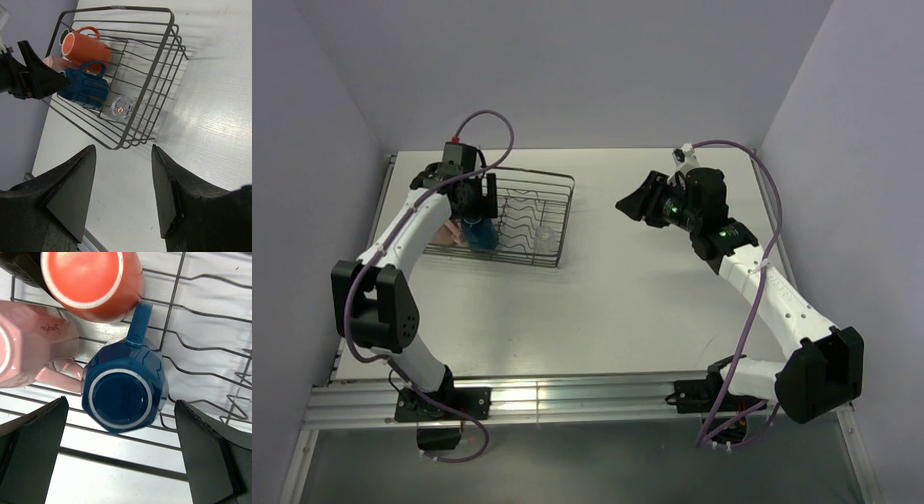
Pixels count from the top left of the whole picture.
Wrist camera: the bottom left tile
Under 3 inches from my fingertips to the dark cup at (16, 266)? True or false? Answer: False.
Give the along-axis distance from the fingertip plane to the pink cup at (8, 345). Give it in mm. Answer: 31 millimetres from the fingertips.
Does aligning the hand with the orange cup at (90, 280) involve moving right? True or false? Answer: False.
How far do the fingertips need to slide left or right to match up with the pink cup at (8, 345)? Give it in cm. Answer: Maybe 8.2 centimetres to the left.
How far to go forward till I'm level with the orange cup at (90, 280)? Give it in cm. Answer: Still 6.1 centimetres.
